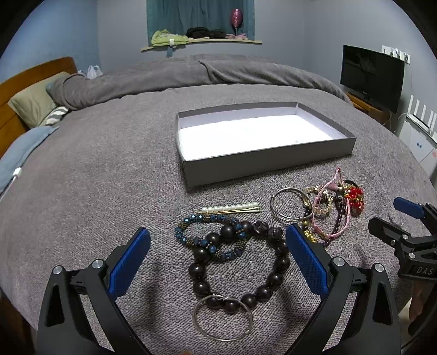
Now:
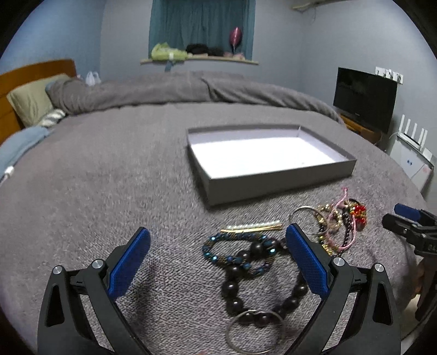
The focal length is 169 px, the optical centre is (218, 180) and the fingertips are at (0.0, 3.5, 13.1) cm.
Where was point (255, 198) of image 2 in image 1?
[237, 179]
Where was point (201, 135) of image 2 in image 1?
[192, 118]
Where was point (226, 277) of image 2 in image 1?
[194, 259]
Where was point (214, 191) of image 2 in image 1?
[191, 172]
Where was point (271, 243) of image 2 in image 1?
[242, 226]
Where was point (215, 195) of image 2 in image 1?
[192, 176]
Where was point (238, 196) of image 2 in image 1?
[219, 177]
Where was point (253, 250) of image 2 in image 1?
[223, 233]
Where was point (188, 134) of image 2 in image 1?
[178, 118]
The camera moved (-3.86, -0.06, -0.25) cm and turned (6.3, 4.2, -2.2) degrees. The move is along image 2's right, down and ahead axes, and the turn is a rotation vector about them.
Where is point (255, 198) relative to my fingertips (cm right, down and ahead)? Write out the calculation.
Same point in image 1: (237, 179)
Lens distortion: small
Without the rotation = (237, 179) rotated by (-6.3, -4.2, 2.2) degrees = (224, 198)
Disparity in x = 224 − 255 = -31 px
Pixels from centre = 224 − 218 = 6 px
Depth = (focal length × move right − pixels from centre × move ahead) ÷ disparity = (169 × (-3.86) − 6 × (-0.25)) ÷ (-31) = (-652.34 − (-1.5)) ÷ (-31) = -650.84 ÷ (-31) = 21.0 cm
Right of the camera = (x − centre x) × depth ÷ focal length = (255 − 218) × 21.0 ÷ 169 = 4.6 cm
Down from the camera = (y − centre y) × depth ÷ focal length = (198 − 180) × 21.0 ÷ 169 = 2.2 cm
Offset = (right, down, depth) − fingertips = (4.6, 2.2, 21.0) − (0.0, 3.5, 13.1) = (4.6, -1.3, 7.9) cm
Between the fingers? no
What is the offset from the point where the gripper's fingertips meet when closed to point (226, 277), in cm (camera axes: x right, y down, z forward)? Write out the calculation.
Same point in image 1: (194, 259)
Lens distortion: too large to triangulate
Estimated depth ≈ 12.3 cm
Right of the camera ≈ 0.6 cm
Down from the camera ≈ 8.0 cm
Offset = (right, down, depth) − fingertips = (0.6, 8.0, 12.3) − (0.0, 3.5, 13.1) = (0.6, 4.5, -0.8) cm
Between the fingers? no
